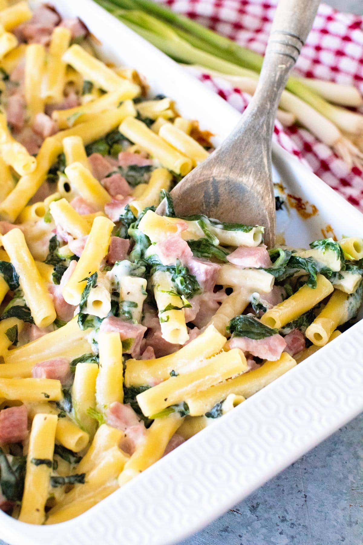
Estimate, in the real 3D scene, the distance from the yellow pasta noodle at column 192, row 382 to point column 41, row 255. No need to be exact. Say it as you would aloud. Five inches.
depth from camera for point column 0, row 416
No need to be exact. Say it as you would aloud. Thirteen inches.
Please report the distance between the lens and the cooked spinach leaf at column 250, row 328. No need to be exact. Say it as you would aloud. Fourteen inches.
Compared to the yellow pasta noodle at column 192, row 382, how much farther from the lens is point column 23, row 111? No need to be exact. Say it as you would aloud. Six inches.
